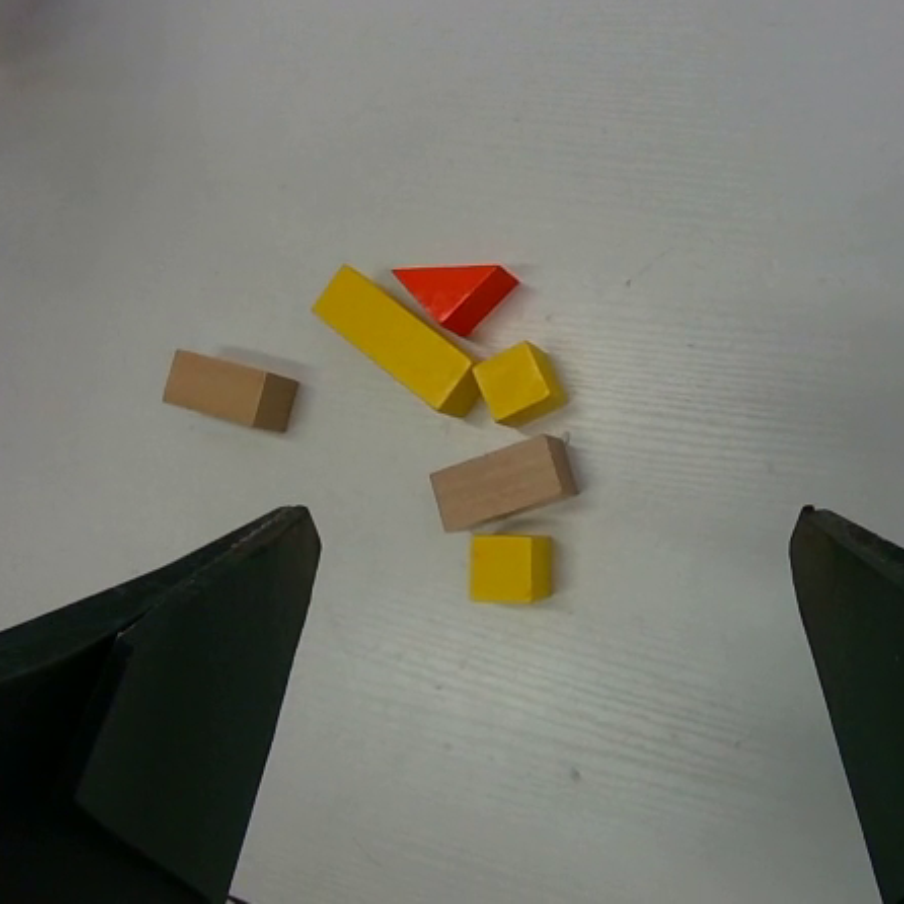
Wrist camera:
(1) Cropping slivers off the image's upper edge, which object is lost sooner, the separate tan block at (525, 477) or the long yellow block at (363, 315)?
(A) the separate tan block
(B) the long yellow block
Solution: B
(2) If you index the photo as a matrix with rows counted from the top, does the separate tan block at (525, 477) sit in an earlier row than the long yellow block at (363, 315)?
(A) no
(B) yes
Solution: A
